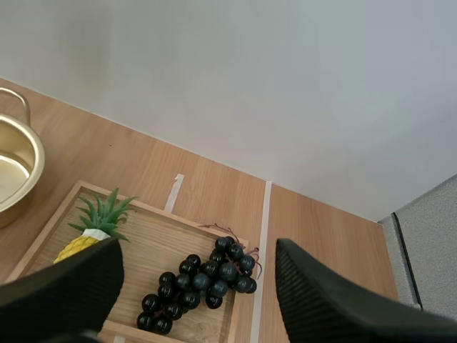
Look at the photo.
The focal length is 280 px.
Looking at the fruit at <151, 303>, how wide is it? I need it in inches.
about 0.8 in
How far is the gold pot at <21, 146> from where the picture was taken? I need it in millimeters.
about 355 mm
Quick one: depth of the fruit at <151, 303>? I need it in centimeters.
about 31.5 cm
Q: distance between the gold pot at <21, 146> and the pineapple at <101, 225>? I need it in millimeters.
about 155 mm
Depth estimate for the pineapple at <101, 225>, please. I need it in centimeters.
about 32.5 cm
